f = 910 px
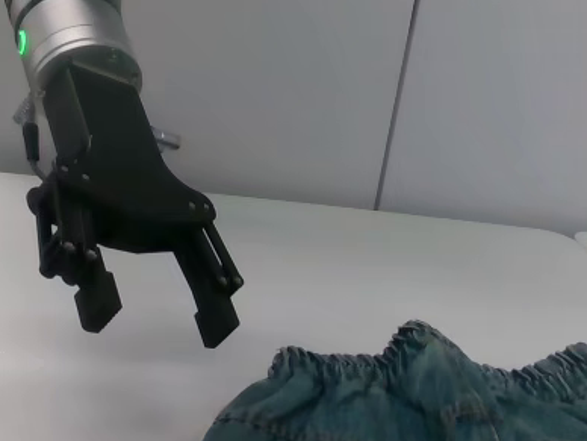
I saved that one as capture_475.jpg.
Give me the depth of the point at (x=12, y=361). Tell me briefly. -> 0.532 metres.
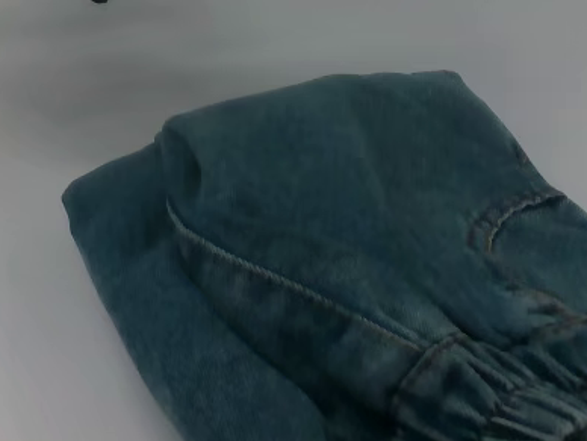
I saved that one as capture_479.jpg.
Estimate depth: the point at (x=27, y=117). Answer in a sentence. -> I'd estimate 0.463 metres.
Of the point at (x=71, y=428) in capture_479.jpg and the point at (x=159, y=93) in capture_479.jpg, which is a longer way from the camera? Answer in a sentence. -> The more distant is the point at (x=159, y=93) in capture_479.jpg.
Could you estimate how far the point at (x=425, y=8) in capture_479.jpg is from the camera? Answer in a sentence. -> It's roughly 0.575 metres from the lens.
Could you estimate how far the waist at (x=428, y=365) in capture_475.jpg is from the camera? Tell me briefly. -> 0.525 metres from the camera.
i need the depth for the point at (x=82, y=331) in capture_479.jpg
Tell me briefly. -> Around 0.356 metres.
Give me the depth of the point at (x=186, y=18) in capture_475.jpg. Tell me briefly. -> Approximately 0.815 metres.
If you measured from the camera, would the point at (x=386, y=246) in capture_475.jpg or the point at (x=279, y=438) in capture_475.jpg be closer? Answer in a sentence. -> The point at (x=279, y=438) in capture_475.jpg is in front.
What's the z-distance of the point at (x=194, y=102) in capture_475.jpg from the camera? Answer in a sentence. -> The depth is 0.852 metres.
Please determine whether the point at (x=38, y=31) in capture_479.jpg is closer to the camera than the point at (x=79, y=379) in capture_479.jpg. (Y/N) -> N
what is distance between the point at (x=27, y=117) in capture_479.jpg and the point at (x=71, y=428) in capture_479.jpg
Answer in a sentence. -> It comes to 0.197 metres.
